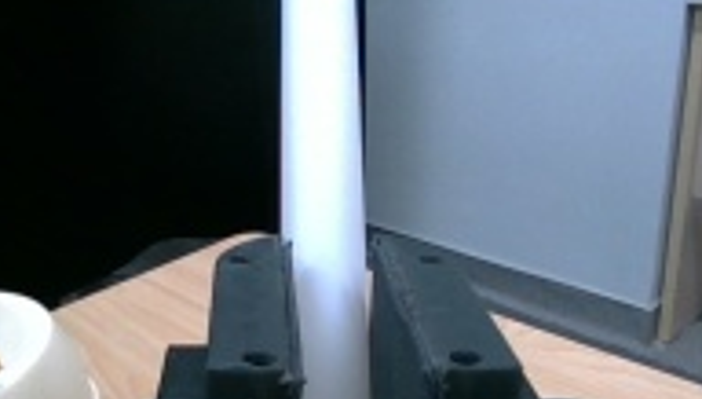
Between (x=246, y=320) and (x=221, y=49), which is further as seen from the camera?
(x=221, y=49)

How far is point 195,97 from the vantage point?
1566 mm

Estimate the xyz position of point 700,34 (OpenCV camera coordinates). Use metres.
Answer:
(0.584, -0.275, 1.434)

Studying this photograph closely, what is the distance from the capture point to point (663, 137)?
4.978 feet

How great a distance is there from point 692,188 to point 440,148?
0.55 metres

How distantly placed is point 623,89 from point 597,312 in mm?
471

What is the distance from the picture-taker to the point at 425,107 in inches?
73.88

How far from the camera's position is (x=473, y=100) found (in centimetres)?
177.6

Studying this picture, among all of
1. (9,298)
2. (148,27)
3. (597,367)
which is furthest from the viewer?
(148,27)

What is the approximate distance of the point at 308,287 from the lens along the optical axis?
9.9 centimetres

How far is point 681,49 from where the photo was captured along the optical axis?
4.768 feet

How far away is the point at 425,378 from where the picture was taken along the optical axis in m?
0.07

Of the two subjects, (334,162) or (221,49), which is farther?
(221,49)

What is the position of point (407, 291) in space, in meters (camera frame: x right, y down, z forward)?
(0.006, 0.010, 0.088)

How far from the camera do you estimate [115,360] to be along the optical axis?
56.0 cm

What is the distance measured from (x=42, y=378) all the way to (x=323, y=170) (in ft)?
0.61

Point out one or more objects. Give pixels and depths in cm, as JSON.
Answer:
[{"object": "white tube", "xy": [323, 144], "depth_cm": 10.0}]

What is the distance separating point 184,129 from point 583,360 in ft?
3.79
